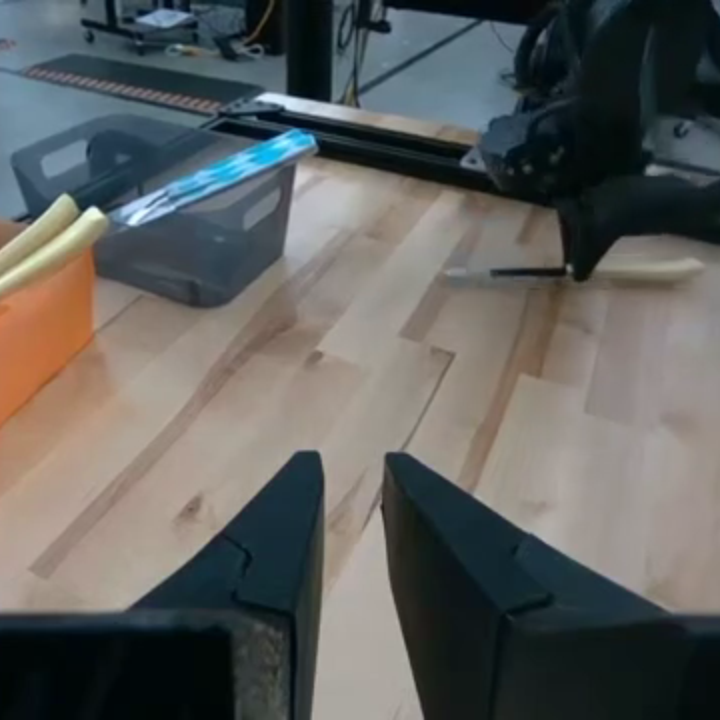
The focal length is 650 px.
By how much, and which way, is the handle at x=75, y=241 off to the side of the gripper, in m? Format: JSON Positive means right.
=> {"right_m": -0.15}
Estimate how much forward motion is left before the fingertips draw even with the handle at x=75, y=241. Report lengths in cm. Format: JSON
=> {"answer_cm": 31}
